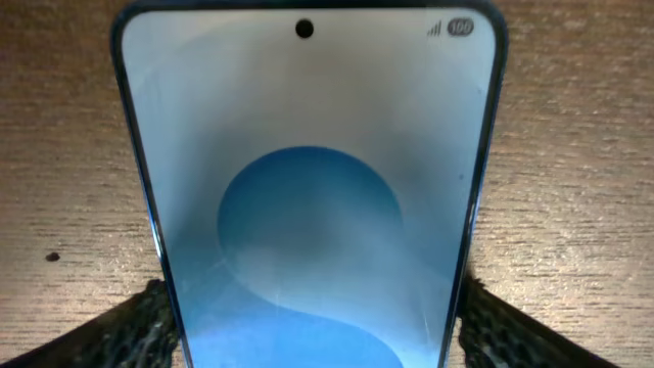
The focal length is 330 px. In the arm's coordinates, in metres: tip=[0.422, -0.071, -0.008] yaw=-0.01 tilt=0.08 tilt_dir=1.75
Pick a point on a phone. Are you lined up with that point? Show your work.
Phone: pixel (310, 105)
Where the gripper would land: (324, 302)
Gap right in the image ≈ -0.004 m
Gap up in the image ≈ 0.056 m
Image right, in the arm's axes = (cos(yaw), sin(yaw)) = (cos(-0.01), sin(-0.01)) = (1.000, -0.010)
Image up, in the arm's axes = (-sin(yaw), cos(yaw)) = (0.010, 1.000)
Move = gap right × image right + gap up × image up = -0.004 × (1.000, -0.010) + 0.056 × (0.010, 1.000) = (-0.003, 0.056) m
Target = tip + move = (0.422, -0.071) + (-0.003, 0.056) = (0.419, -0.015) m
Distance to move = √((-0.003)² + 0.056²) = 0.056 m
Lined up (within 0.02 m)? 0.056 ≥ 0.02, so no
